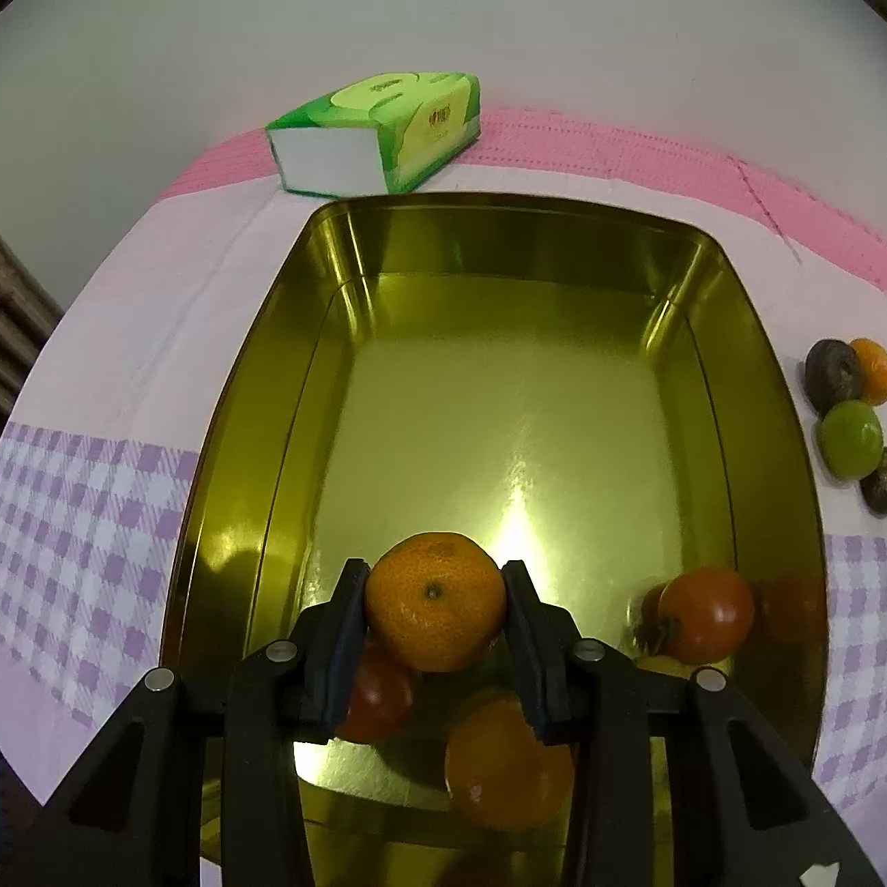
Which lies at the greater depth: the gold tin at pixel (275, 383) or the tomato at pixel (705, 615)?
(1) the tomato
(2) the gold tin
2
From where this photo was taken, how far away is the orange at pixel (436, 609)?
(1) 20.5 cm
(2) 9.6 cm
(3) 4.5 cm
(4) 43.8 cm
2
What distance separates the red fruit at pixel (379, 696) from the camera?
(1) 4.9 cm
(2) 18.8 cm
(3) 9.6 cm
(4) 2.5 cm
3
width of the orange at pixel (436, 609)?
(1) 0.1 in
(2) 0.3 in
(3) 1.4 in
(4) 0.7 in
3
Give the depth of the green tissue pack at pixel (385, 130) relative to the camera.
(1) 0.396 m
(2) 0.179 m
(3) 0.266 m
2
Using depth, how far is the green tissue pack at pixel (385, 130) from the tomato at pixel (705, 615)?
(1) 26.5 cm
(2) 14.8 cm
1
